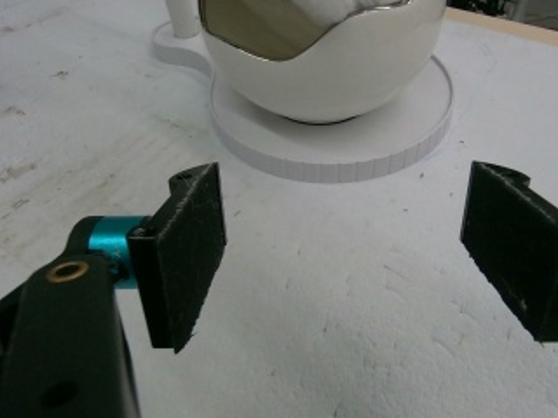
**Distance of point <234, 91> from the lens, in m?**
0.262 m

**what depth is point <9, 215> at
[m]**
0.225 m

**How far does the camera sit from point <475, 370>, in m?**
0.145 m

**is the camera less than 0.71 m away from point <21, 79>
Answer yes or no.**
yes

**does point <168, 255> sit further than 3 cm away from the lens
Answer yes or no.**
yes

